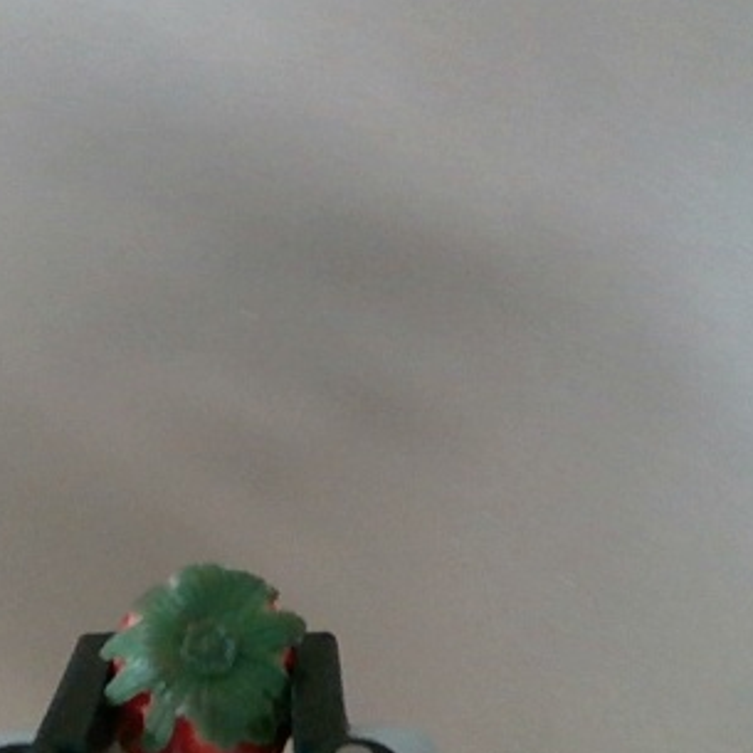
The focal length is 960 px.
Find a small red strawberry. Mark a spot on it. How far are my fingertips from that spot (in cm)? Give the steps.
Where the fingertips would meet: pixel (207, 685), depth ≈ 16.4 cm
Small red strawberry: pixel (201, 655), depth ≈ 13.7 cm
Ahead = object depth - fingertip depth = 13.7 - 16.4 = -2.7 cm
Right of the fingertips ≈ 0.1 cm
Down from the fingertips ≈ -1.4 cm
Distance = √(ahead² + right² + down²) = √((-2.7)² + 0.1² + (-1.4)²) = 3.0 cm
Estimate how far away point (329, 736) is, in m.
0.125
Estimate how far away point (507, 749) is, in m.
0.379
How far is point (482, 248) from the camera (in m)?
0.369
